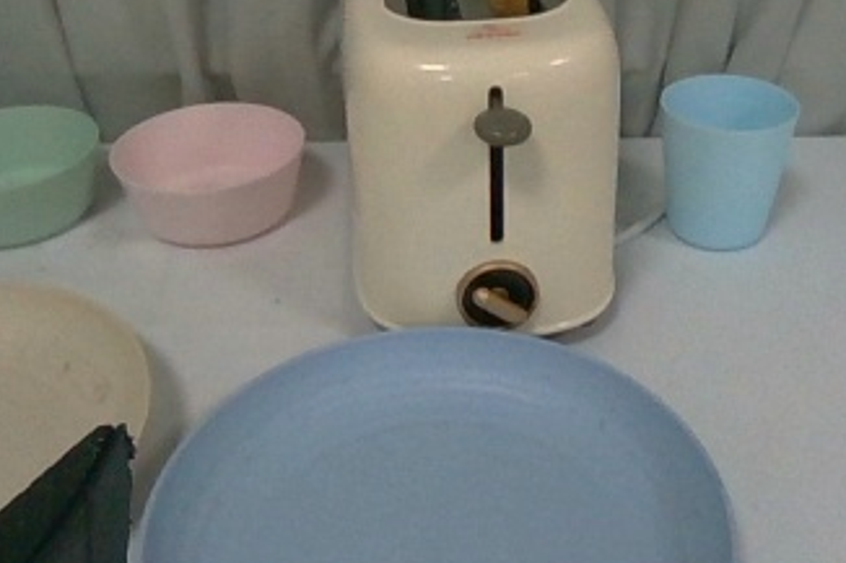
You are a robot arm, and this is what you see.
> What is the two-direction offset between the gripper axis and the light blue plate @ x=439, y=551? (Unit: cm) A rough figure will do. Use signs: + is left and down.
[0, 26]
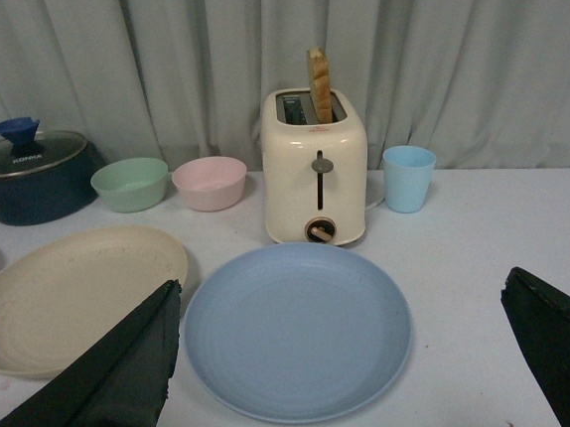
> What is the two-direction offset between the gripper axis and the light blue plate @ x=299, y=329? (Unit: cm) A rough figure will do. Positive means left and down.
[0, 26]
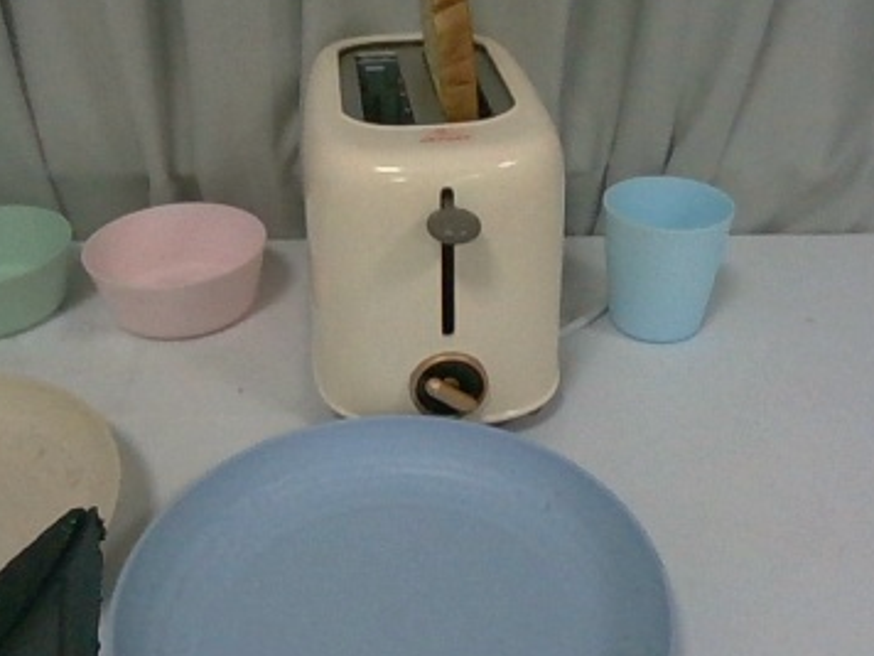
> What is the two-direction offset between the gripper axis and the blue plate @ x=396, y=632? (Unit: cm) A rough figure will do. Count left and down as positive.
[0, 26]
